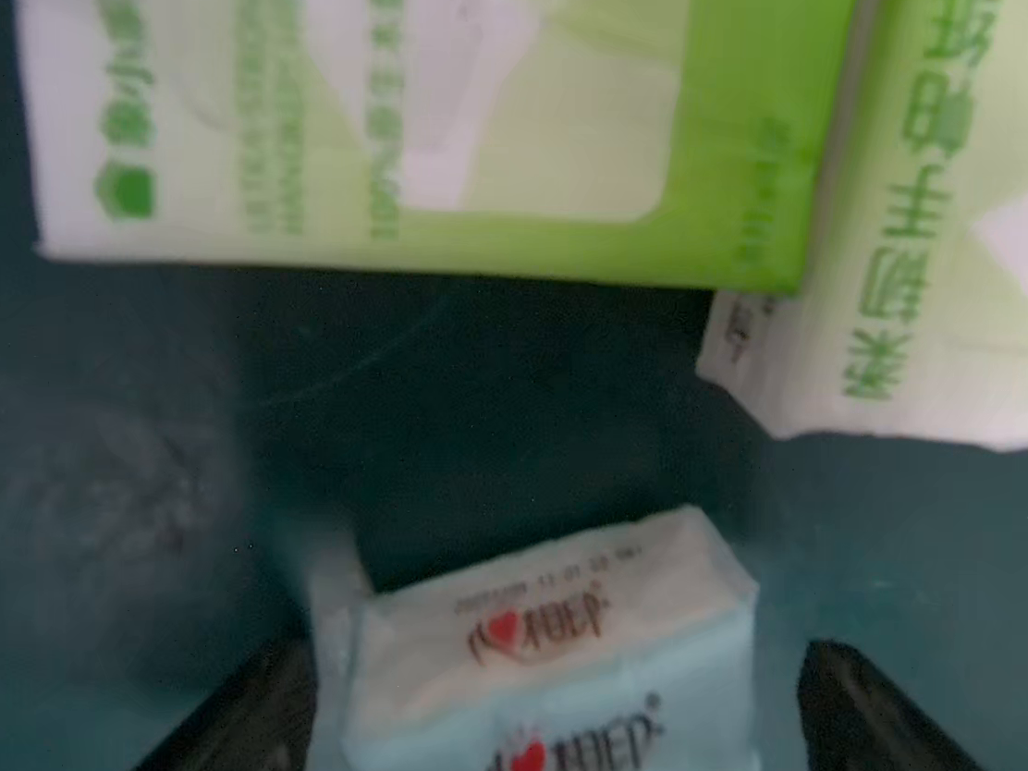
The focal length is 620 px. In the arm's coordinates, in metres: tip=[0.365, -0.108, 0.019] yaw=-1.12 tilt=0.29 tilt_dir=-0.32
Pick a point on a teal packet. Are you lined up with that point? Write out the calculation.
Teal packet: at (546, 753)
Where the gripper would land: (561, 683)
Gap right in the image ≈ -0.006 m
Gap up in the image ≈ 0.010 m (measured in the arm's xy plane; from this camera angle, the point appears below the landing spot)
Image right, in the arm's axes = (cos(yaw), sin(yaw)) = (cos(-1.12), sin(-1.12)) = (0.436, -0.900)
Image up, in the arm's axes = (-sin(yaw), cos(yaw)) = (0.900, 0.436)
Move = gap right * image right + gap up * image up = -0.006 * (0.436, -0.900) + 0.010 * (0.900, 0.436) = (0.006, 0.010) m
New position = tip + move = (0.365, -0.108) + (0.006, 0.010) = (0.371, -0.098) m
Length of the move = sqrt(0.006^2 + 0.010^2) = 0.012 m
Lined up (within 0.02 m)? 0.012 < 0.02, so yes
